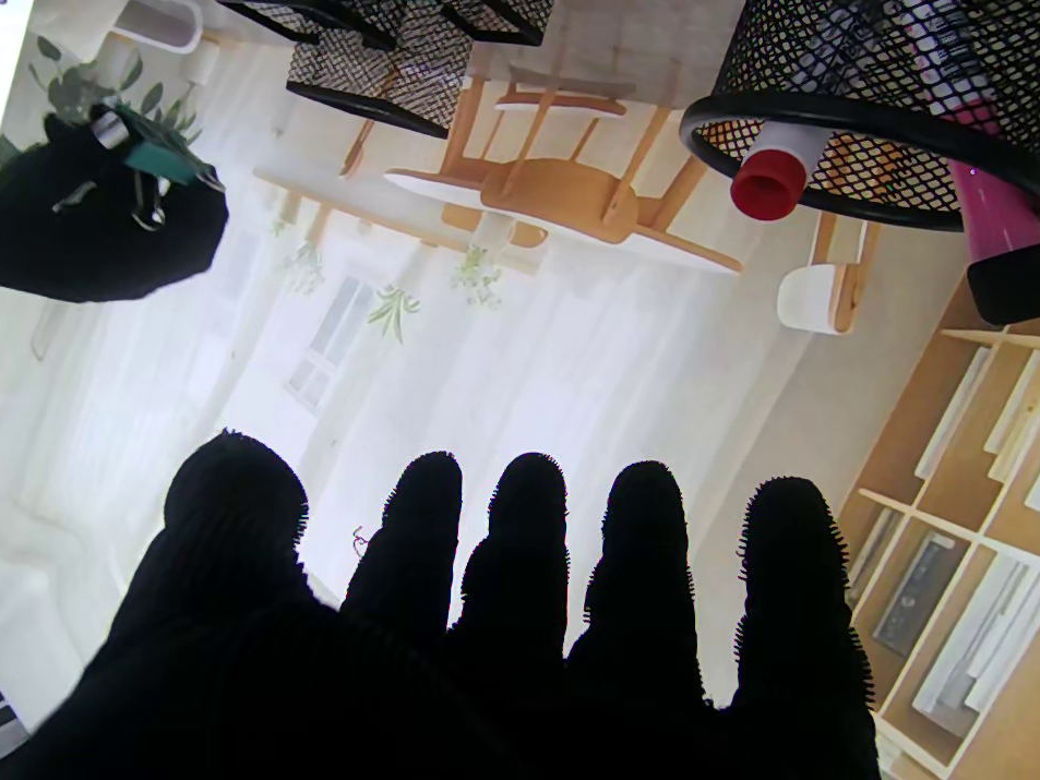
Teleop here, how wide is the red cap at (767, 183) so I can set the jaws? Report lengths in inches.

approximately 0.5 inches

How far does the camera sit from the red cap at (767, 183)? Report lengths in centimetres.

approximately 12.7 centimetres

